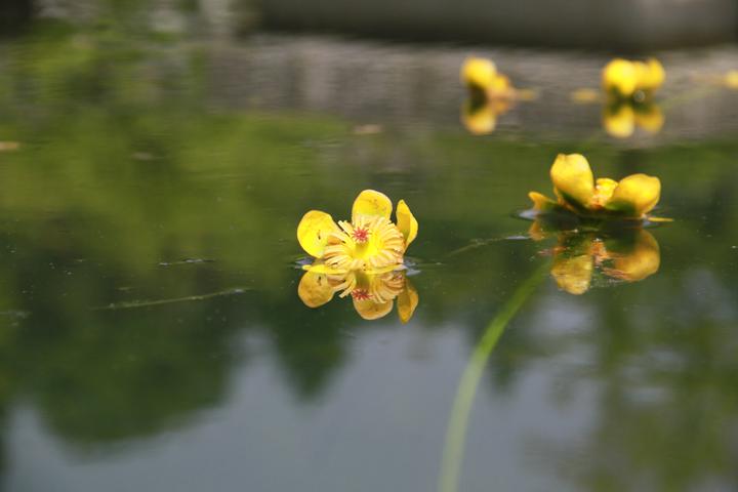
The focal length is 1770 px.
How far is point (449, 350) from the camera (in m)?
0.612
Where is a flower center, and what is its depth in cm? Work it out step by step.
Pixel: (365, 245)
Opposite edges: (324, 250), (404, 241)
Size in the image = √((404 - 324)² + (250 - 241)²) = 81 px
Actual size ≈ 3.0 cm
Distance = focal length · actual size / size in the image = 1770 · 3.0 / 81 = 65.6 cm
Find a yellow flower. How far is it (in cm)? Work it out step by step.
Pixel: (597, 192)
Opposite edges: (530, 192), (658, 199)
Size in the image = √((658 - 530)² + (199 - 192)²) = 128 px
Actual size ≈ 5.3 cm
Distance = focal length · actual size / size in the image = 1770 · 5.3 / 128 = 73.3 cm
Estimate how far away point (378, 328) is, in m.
0.630
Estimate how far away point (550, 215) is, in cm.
77.4
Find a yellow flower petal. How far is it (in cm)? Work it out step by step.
Pixel: (636, 196)
Opposite edges: (607, 208), (660, 182)
Size in the image = √((660 - 607)² + (208 - 182)²) = 59 px
Actual size ≈ 2.4 cm
Distance = focal length · actual size / size in the image = 1770 · 2.4 / 59 = 72.0 cm
